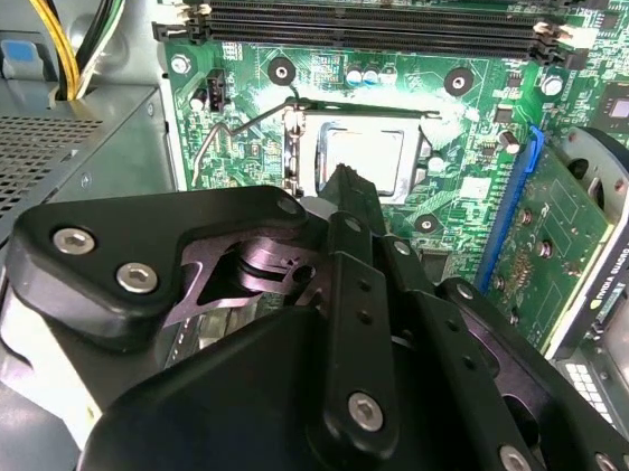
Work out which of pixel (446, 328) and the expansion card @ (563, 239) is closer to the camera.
pixel (446, 328)
